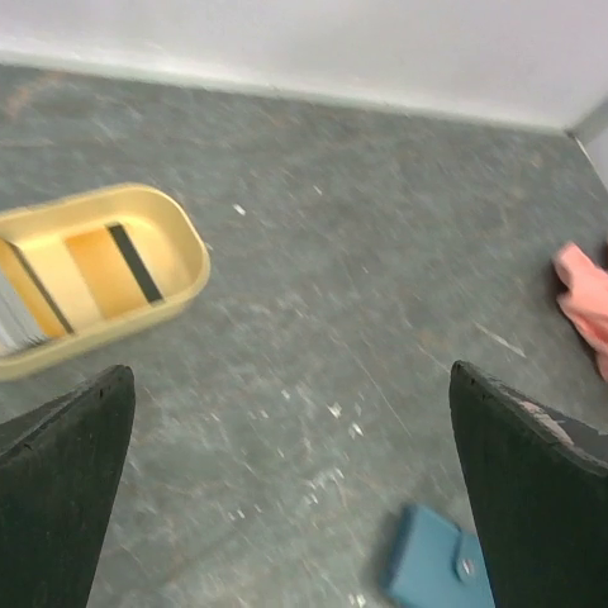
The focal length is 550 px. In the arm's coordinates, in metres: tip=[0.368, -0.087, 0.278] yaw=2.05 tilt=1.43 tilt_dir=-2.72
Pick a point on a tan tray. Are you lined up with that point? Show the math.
Tan tray: pixel (91, 288)
Going straight down, the gripper lands at: (131, 522)
Gap right in the image: about -0.054 m
Gap up in the image: about 0.159 m
Image right, in the arm's axes = (cos(yaw), sin(yaw)) = (cos(2.05), sin(2.05)) = (-0.461, 0.887)
Image up, in the arm's axes = (-sin(yaw), cos(yaw)) = (-0.887, -0.461)
Move = gap right * image right + gap up * image up = -0.054 * (-0.461, 0.887) + 0.159 * (-0.887, -0.461) = (-0.116, -0.121) m
Goal = tip + move = (0.368, -0.087) + (-0.116, -0.121) = (0.252, -0.208) m
Distance to move = sqrt((-0.116)^2 + (-0.121)^2) = 0.168 m
Lined up (within 0.02 m)? 0.168 >= 0.02, so no
